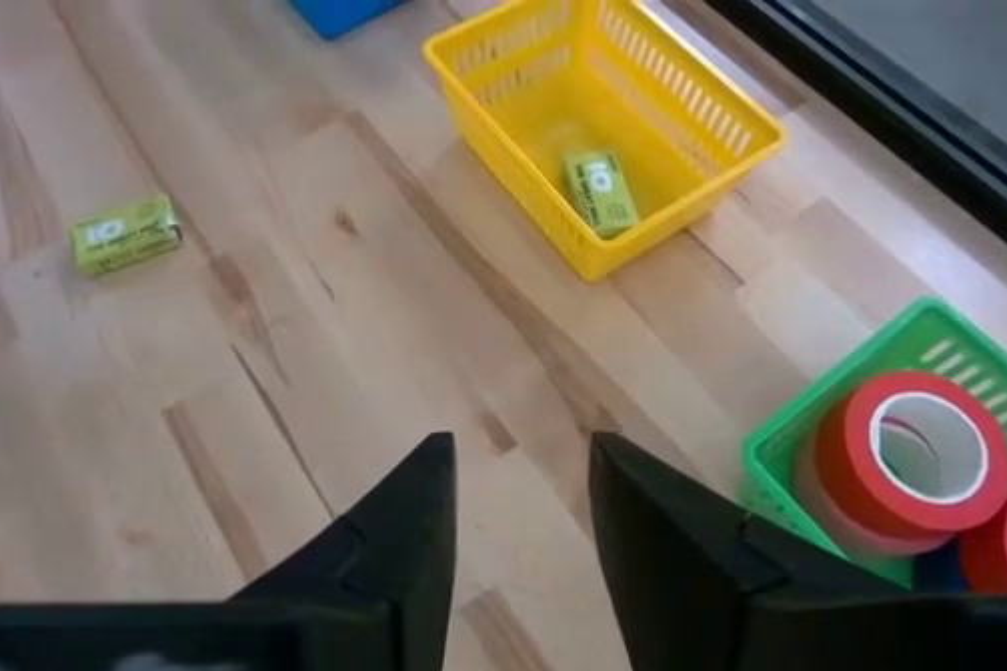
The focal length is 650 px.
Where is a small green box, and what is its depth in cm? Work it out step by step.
Pixel: (129, 233)
Edges: (75, 252), (174, 219)
Span in the image = sqrt((174 - 75)**2 + (252 - 219)**2) = 104 px
True span ~ 5.3 cm
Depth = focal length * true span / span in the image = 650 * 5.3 / 104 = 33.1 cm
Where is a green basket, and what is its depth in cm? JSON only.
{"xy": [929, 341], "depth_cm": 26.6}
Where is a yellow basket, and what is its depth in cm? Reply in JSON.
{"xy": [569, 73], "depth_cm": 38.6}
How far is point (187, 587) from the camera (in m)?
0.276
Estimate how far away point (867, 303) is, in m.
0.325
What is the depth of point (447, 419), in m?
0.306
